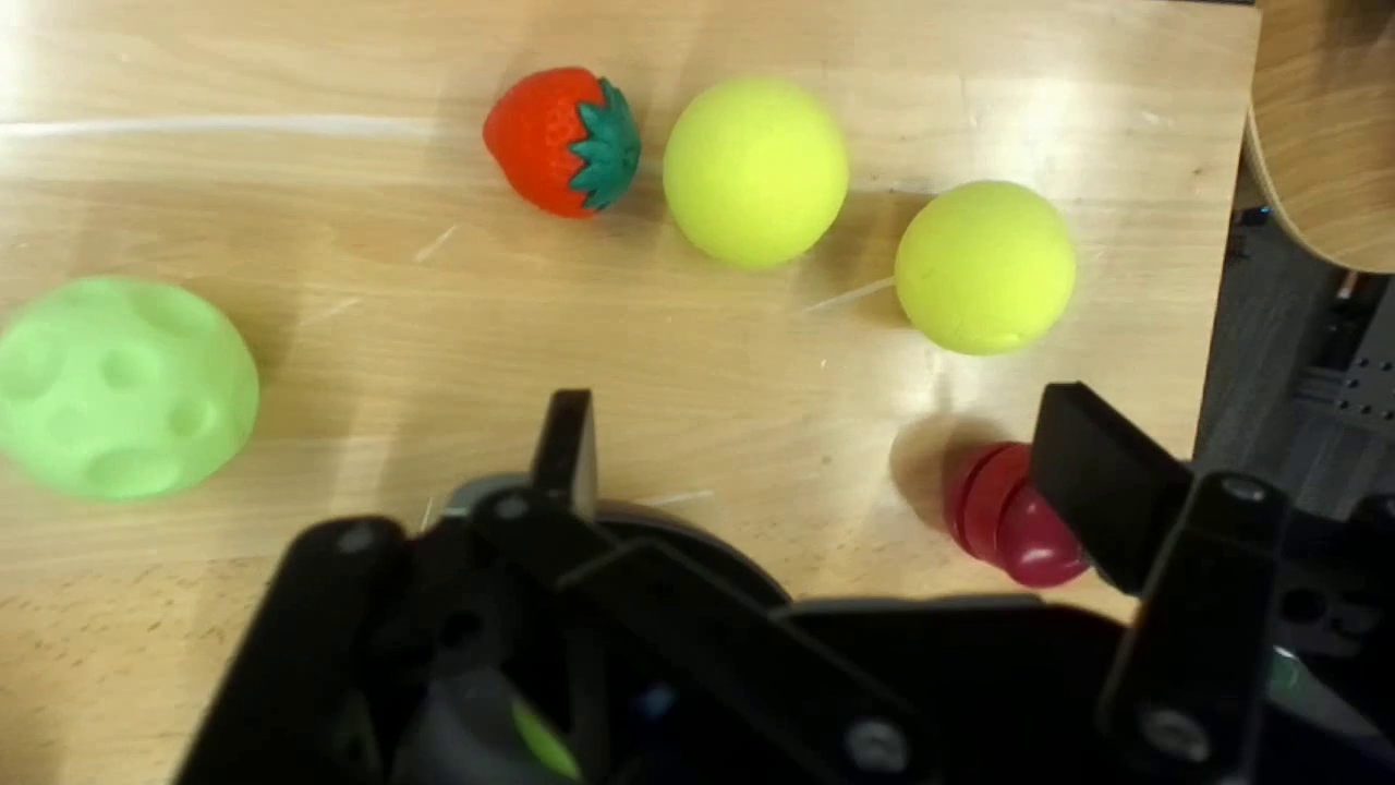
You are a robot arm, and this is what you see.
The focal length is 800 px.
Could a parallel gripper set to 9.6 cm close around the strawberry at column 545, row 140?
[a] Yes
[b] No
[a]
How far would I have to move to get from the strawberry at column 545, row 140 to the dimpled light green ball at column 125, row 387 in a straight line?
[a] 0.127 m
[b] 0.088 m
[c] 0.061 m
[a]
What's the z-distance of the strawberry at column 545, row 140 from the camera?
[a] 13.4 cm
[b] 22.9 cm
[b]
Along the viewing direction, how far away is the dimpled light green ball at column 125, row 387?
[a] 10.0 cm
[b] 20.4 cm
[b]
